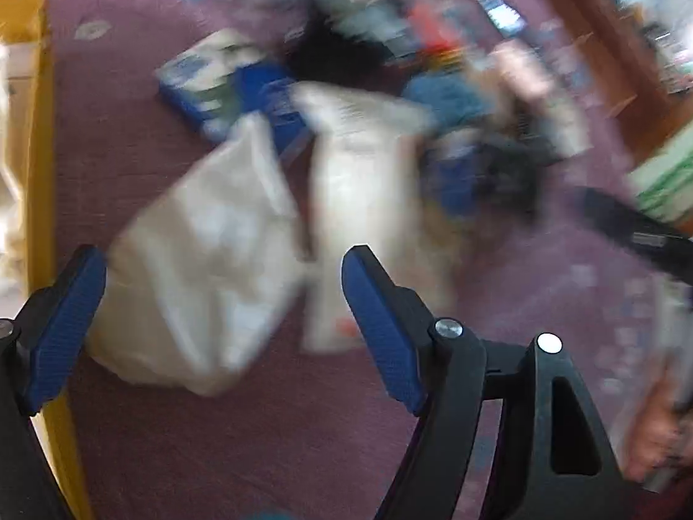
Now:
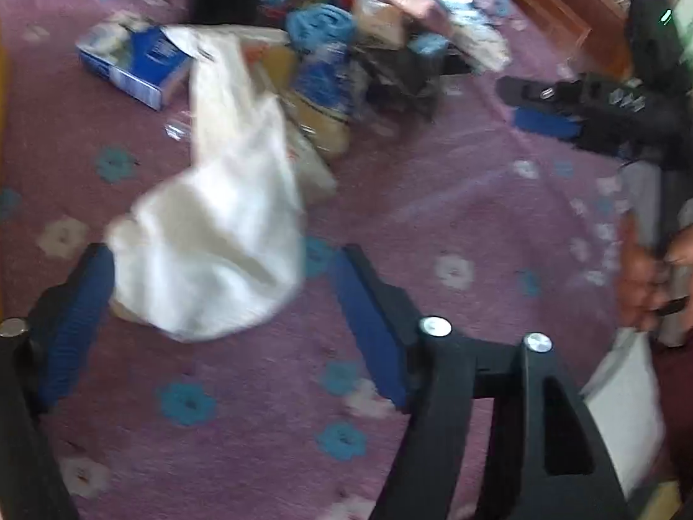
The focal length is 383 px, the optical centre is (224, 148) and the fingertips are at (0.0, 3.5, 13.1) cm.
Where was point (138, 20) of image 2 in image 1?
[240, 47]
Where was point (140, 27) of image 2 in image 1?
[245, 60]
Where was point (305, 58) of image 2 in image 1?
[432, 144]
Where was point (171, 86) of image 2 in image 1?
[287, 161]
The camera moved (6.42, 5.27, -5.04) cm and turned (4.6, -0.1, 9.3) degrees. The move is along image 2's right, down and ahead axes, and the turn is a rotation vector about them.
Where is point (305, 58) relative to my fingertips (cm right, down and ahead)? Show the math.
Match in image 1: (432, 144)
Lens distortion: too large to triangulate
Depth ≈ 24.4 cm
Right of the camera ≈ 5.4 cm
Down from the camera ≈ -6.0 cm
From the fingertips = (right, down, depth) - fingertips = (5.4, -6.0, 24.4) - (0.0, 3.5, 13.1) = (5.4, -9.5, 11.3) cm
Is that point where the fingertips would close? no
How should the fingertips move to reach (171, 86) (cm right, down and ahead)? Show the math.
Match in image 1: (287, 161)
Lens distortion: small
Without the rotation = (287, 161) rotated by (-4.6, 0.1, -9.3) degrees = (292, 181)
Disparity in x = 292 - 171 = 121 px
Pixels from centre = 292 - 224 = 68 px
Depth = (focal length × move right - pixels from centre × move ahead) / disparity = (383 × 6.42 - 68 × (-5.04)) / 121 = (2458.86 - (-342.72)) / 121 = 2801.58 / 121 = 23.2 cm
Right of the camera = (x - centre x) × depth / focal length = (171 - 224) × 23.2 / 383 = -3.2 cm
Down from the camera = (y - centre y) × depth / focal length = (86 - 148) × 23.2 / 383 = -3.8 cm
From the fingertips = (right, down, depth) - fingertips = (-3.2, -3.8, 23.2) - (0.0, 3.5, 13.1) = (-3.2, -7.3, 10.1) cm
Is that point where the fingertips would close? no
